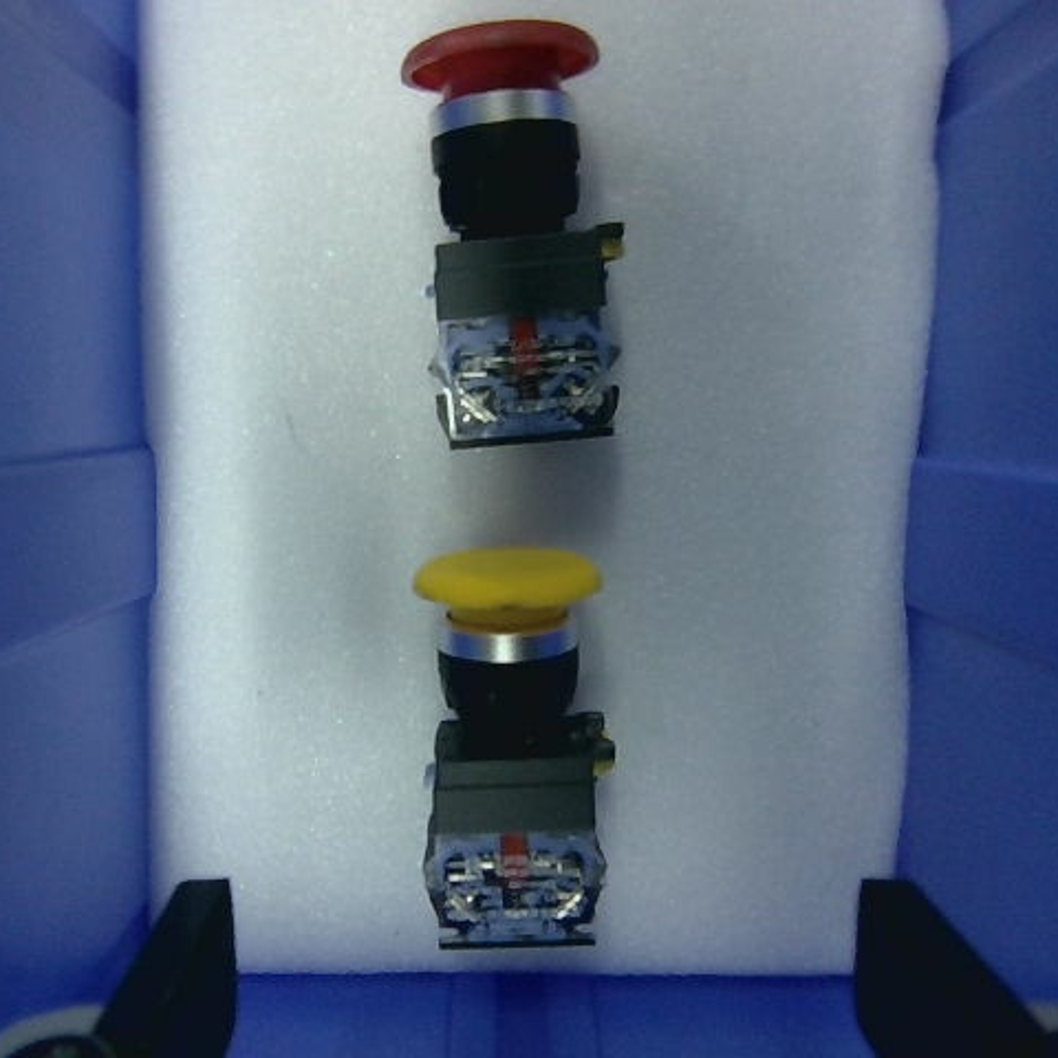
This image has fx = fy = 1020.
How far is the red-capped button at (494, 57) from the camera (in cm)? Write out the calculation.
Physical size ≈ 3.7 cm
Opposite edges: (401, 67), (596, 47)
Size in pixels = √((596 − 401)² + (67 − 47)²) = 196 px
Depth = focal length × physical size / size in pixels = 1020 × 3.7 / 196 = 19.3 cm
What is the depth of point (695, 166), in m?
0.22
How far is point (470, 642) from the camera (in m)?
0.20
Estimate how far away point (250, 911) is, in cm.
23.8
